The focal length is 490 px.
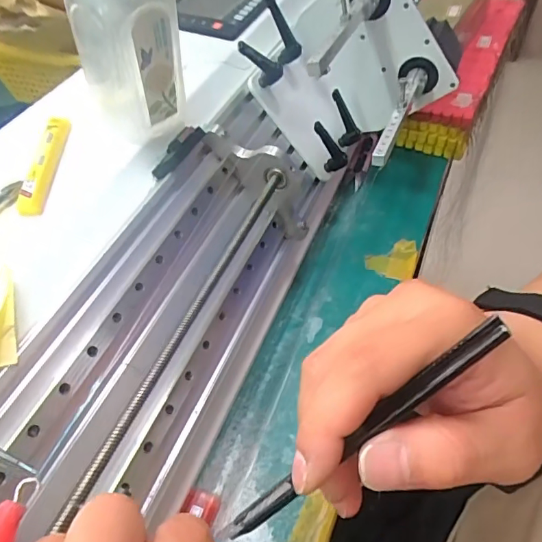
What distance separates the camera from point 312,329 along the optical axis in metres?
0.415

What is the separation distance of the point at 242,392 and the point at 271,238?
12.4cm

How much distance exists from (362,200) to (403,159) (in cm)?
9.4

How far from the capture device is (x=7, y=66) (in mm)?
625

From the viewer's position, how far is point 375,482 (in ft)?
0.538

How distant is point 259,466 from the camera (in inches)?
13.38

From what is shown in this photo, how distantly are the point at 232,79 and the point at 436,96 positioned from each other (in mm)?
195

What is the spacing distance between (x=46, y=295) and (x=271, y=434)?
18.3cm

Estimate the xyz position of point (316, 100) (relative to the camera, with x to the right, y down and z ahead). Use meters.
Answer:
(0.045, -0.165, 0.473)

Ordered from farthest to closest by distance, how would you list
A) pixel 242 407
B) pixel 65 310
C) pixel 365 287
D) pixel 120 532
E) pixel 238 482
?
pixel 365 287
pixel 242 407
pixel 238 482
pixel 65 310
pixel 120 532

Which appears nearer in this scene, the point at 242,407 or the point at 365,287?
the point at 242,407

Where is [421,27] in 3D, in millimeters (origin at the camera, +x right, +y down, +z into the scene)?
(131, -211, 422)

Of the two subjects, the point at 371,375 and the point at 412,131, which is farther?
the point at 412,131

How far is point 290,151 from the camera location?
457mm

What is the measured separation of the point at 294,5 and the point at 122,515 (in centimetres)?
60.9

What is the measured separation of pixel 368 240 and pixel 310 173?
0.087 metres

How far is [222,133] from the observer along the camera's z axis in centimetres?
37.2

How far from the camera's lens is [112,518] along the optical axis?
6.01 inches

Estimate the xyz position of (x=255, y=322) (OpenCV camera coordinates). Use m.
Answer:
(-0.012, 0.040, 0.381)

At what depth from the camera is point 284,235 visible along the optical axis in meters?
0.419

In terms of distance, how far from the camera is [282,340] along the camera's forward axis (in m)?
0.408

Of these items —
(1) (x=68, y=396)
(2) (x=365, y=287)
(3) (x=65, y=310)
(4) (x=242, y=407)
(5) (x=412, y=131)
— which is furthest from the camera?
(5) (x=412, y=131)

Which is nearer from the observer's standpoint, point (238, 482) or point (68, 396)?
point (68, 396)
